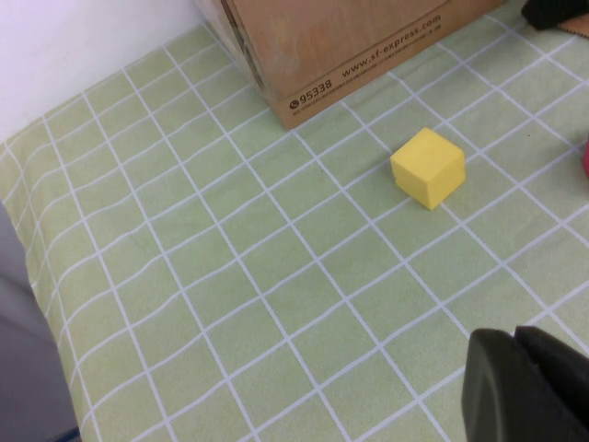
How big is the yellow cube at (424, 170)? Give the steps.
Actual size ≈ 5.0 cm
Opposite edges: (403, 190), (454, 144)
Size in the image = √((454 - 403)² + (190 - 144)²) = 69 px
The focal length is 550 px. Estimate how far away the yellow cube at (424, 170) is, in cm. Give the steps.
Depth = focal length · actual size / size in the image = 550 · 5.0 / 69 = 39.9 cm
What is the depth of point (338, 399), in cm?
35.2
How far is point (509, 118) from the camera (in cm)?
42.8
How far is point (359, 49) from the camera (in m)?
0.445
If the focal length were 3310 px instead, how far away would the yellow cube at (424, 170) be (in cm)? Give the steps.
Depth = focal length · actual size / size in the image = 3310 · 5.0 / 69 = 239.9 cm
